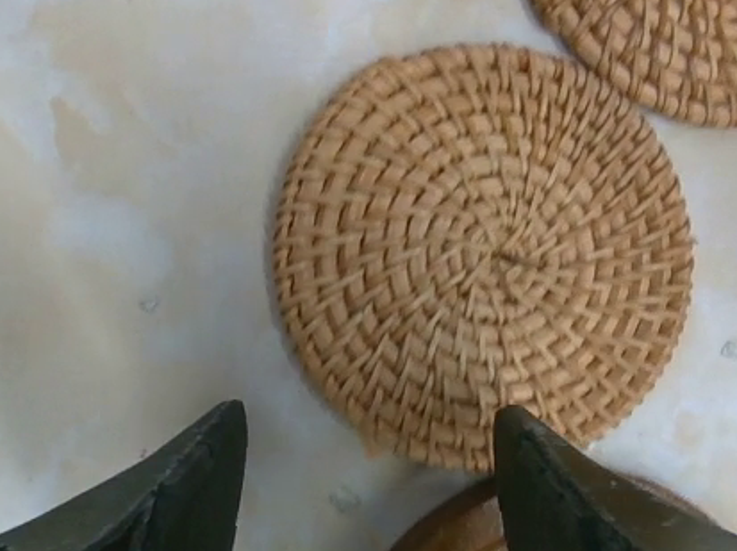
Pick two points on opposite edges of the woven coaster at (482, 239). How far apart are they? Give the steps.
Actual span ≈ 9.9 cm
Opposite edges: (277, 295), (685, 216)
Span in pixels = √((685 − 277)² + (295 − 216)²) = 416 px
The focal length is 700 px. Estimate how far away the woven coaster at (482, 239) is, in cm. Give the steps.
Depth = focal length × actual span ÷ span in pixels = 700 × 9.9 ÷ 416 = 16.7 cm
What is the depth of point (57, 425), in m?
0.146
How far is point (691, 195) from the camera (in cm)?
17.1
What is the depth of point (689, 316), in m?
0.172
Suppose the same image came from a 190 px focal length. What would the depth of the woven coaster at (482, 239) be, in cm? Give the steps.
Depth = focal length × actual span ÷ span in pixels = 190 × 9.9 ÷ 416 = 4.5 cm
